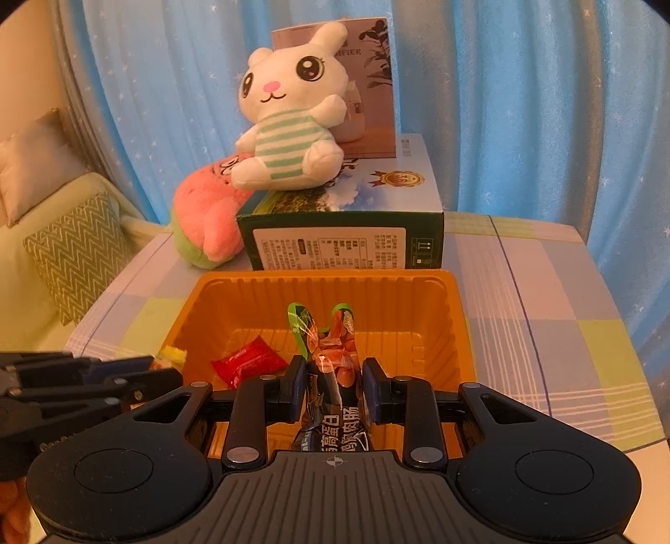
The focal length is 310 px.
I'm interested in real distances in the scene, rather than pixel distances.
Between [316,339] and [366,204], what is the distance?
0.555 ft

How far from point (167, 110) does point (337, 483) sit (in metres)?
1.031

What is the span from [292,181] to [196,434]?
263 mm

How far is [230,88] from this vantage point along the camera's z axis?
56.4 centimetres

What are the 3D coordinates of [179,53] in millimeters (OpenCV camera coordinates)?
(-401, -613, 566)

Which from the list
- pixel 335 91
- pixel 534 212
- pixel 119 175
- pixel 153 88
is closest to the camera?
pixel 335 91

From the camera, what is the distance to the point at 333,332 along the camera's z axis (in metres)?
0.149

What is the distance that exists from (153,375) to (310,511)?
5.73 inches

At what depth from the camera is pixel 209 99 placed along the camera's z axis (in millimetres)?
609

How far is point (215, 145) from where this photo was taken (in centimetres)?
72.5

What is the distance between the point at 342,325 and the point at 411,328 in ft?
0.605

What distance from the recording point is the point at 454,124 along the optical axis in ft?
1.366

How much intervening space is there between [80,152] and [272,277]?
1.344 meters

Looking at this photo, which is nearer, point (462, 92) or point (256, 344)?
point (256, 344)

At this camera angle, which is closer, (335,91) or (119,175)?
(335,91)

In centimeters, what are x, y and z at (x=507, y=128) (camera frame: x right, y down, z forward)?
(31.8, -29.6, 45.8)

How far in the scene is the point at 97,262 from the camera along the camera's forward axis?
2.922 feet

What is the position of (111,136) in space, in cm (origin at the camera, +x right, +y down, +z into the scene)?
(-88.3, -60.8, 89.9)

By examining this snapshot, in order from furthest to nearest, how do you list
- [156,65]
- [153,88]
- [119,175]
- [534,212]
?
1. [119,175]
2. [153,88]
3. [156,65]
4. [534,212]

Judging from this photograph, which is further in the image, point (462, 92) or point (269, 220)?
point (462, 92)

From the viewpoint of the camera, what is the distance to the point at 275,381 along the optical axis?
0.096 m

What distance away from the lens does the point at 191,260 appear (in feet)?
1.380

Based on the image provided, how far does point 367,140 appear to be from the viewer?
1.154 feet
